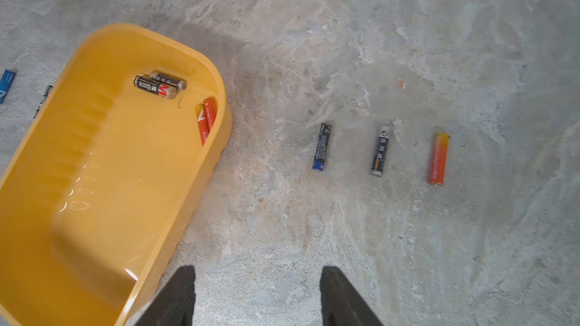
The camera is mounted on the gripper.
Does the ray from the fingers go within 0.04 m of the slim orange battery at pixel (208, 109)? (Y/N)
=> N
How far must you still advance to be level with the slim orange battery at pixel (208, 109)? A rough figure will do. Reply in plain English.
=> In the pointing direction, the distance still to close between the jaws and the slim orange battery at pixel (208, 109) is 0.19 m.
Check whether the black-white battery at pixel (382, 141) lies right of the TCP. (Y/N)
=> Y
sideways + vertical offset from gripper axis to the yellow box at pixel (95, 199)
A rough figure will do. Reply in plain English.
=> Aligning the claw with the yellow box at pixel (95, 199) in the gripper's own frame takes 0.18 m to the left and 0.10 m down.
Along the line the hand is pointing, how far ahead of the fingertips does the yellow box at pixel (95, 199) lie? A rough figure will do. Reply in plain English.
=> For the fingertips to be even with the yellow box at pixel (95, 199), the arm must advance 0.16 m.
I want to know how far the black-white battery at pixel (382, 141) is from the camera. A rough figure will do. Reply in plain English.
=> From the look of it, the black-white battery at pixel (382, 141) is 0.23 m from the camera.
